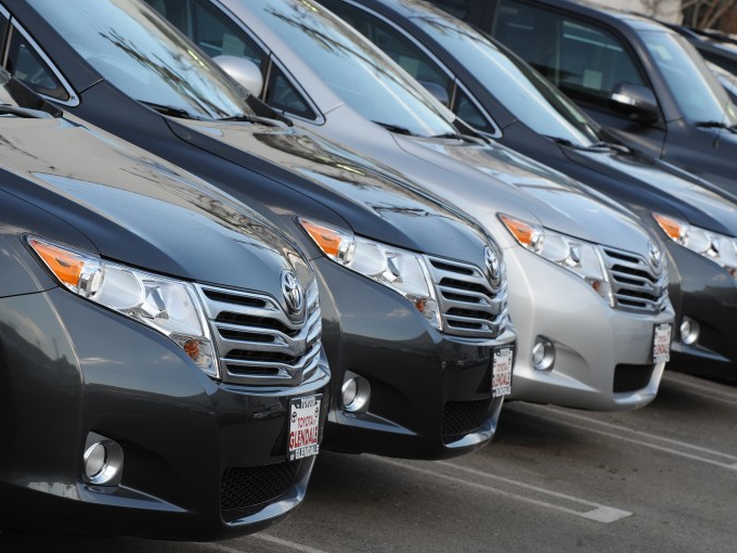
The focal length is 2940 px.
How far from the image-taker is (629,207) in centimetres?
1613

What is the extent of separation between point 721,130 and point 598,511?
27.7ft

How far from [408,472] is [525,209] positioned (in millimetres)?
1540

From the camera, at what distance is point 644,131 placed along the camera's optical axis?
20.0 m

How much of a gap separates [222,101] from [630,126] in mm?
8422

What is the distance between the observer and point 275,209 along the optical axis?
33.7 ft

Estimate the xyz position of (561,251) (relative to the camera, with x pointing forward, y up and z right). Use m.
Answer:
(13.04, 0.11, 0.86)

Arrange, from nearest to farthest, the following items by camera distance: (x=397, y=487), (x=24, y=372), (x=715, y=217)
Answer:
(x=24, y=372)
(x=397, y=487)
(x=715, y=217)

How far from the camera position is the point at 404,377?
10.0 m

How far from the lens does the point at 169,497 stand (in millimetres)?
7426

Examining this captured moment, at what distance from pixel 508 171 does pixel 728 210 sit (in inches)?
128

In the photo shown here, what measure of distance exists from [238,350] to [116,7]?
4.59 m

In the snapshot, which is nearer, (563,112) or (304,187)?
(304,187)

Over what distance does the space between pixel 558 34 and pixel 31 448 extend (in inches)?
552

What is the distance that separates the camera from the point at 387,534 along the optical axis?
33.8ft

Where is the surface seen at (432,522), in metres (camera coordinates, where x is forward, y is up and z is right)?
(10.81, -0.90, 0.24)

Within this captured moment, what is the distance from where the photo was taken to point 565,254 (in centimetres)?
1304

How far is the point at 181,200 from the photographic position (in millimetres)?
8407

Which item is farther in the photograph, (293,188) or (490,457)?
(490,457)

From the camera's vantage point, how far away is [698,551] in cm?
1109

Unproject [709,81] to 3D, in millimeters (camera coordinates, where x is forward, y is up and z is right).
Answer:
(20930, 1381, 2420)

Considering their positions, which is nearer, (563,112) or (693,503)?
(693,503)

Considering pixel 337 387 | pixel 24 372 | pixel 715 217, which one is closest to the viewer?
pixel 24 372
